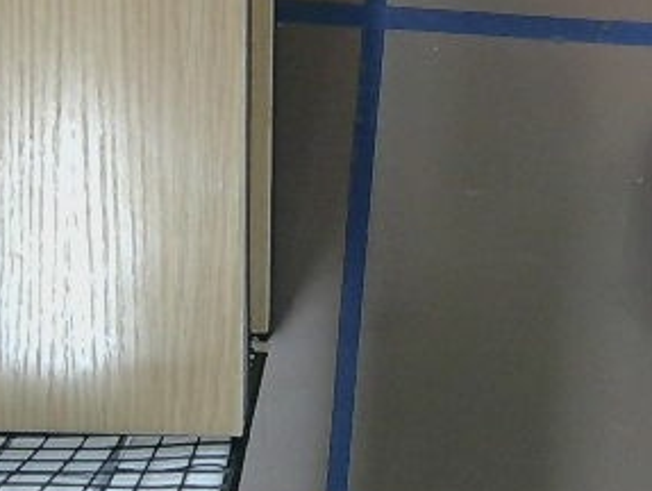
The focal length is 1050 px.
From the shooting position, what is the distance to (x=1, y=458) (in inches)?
15.97

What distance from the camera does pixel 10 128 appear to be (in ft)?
1.269

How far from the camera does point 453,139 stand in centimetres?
47.2

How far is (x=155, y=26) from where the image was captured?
390mm

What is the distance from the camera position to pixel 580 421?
48.5 cm

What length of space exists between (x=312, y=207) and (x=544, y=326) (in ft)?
0.390

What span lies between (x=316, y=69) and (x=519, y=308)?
141 millimetres

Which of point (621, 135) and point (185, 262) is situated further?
point (621, 135)

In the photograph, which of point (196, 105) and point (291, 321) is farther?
point (291, 321)

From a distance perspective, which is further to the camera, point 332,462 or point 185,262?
point 332,462

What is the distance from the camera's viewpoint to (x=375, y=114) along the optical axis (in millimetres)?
470

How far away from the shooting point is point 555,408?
19.09 inches

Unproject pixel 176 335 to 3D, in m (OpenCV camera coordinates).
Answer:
(-0.059, 0.035, 0.410)

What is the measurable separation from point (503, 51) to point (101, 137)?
0.186 metres

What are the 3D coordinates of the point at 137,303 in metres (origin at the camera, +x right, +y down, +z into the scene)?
(-0.073, 0.022, 0.404)

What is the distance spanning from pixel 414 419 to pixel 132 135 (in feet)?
0.622

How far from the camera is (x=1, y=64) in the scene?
383 mm

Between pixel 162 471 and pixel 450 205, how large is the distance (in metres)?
0.176

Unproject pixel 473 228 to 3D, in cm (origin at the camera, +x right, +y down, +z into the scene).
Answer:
(6.7, -0.8, 47.6)

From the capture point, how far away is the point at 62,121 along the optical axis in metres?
0.388
